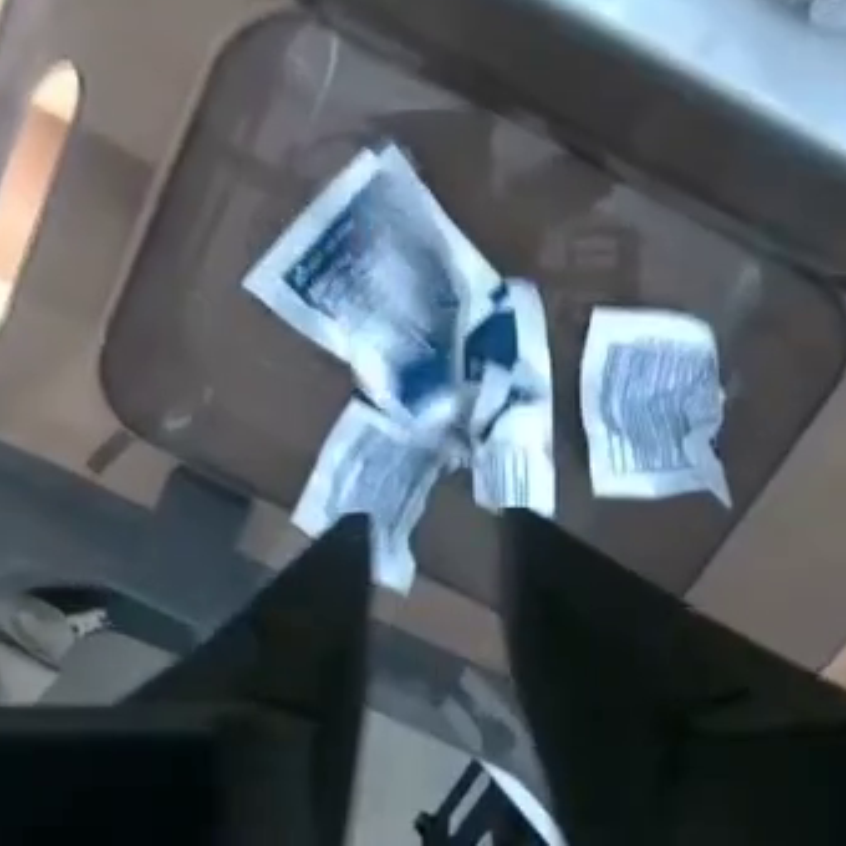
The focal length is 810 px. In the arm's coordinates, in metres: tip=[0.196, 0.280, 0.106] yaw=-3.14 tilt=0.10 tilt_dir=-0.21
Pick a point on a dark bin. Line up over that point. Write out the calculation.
Dark bin: pixel (207, 299)
Where the gripper would land: (436, 352)
Offset right in the image ≈ -0.061 m
Offset up in the image ≈ 0.009 m
Image right, in the arm's axes = (cos(yaw), sin(yaw)) = (cos(-3.14), sin(-3.14)) = (-1.000, -0.002)
Image up, in the arm's axes = (-sin(yaw), cos(yaw)) = (0.002, -1.000)
Move = offset right * image right + offset up * image up = -0.061 * (-1.000, -0.002) + 0.009 * (0.002, -1.000) = (0.061, -0.009) m
New position = tip + move = (0.196, 0.280) + (0.061, -0.009) = (0.257, 0.271) m
Length of the move = sqrt(0.061^2 + (-0.009)^2) = 0.062 m
Already lined up (within 0.02 m)? 0.062 >= 0.02, so no
